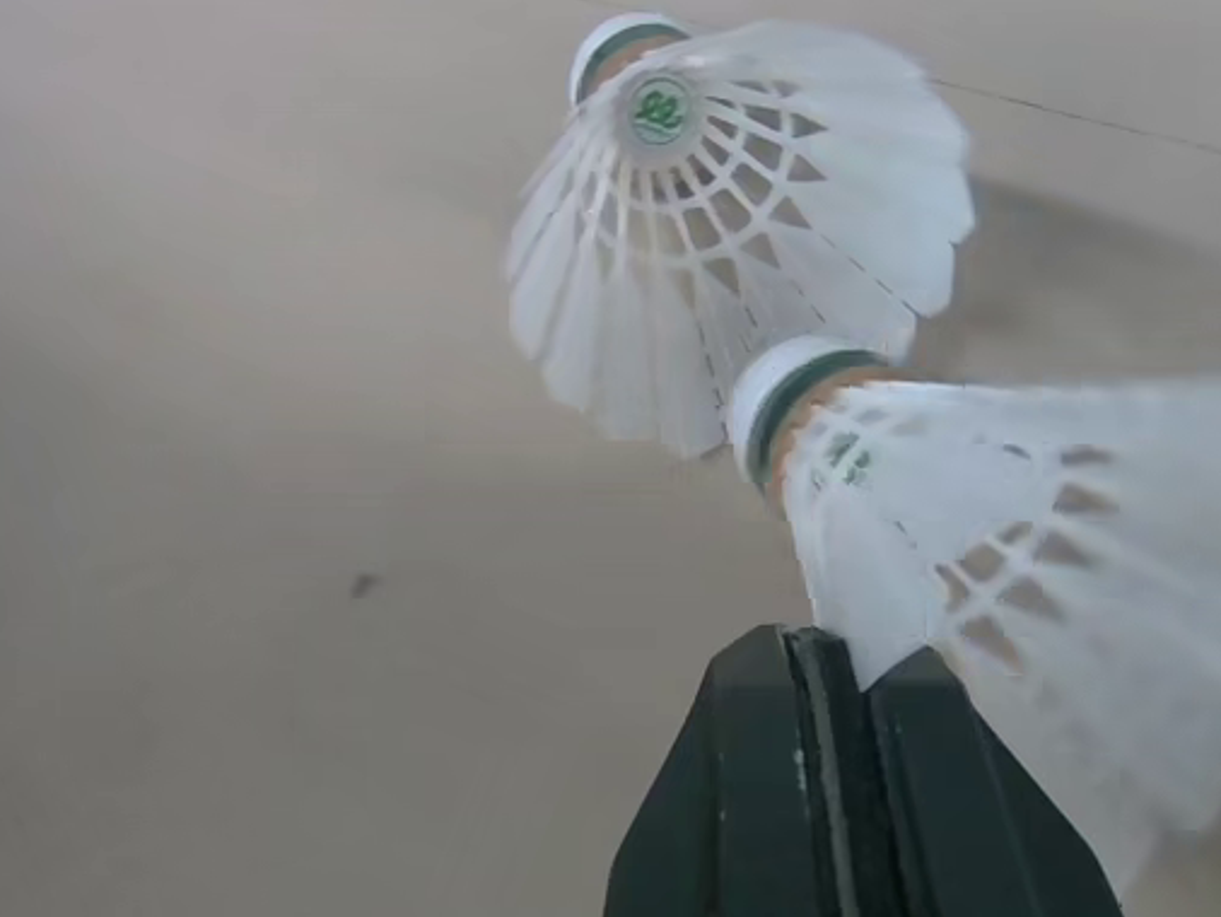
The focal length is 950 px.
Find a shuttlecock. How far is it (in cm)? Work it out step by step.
Position in the image: (751, 187)
Opposite edges: (540, 173), (944, 303)
Apparent span = sqrt((944 - 540)^2 + (303 - 173)^2) = 424 px
Real span ≈ 7.4 cm
Depth = focal length * real span / apparent span = 950 * 7.4 / 424 = 16.6 cm
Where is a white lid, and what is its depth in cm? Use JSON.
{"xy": [623, 22], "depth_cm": 16.4}
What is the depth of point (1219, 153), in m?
0.165
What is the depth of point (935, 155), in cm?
15.8
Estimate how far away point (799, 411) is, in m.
0.123
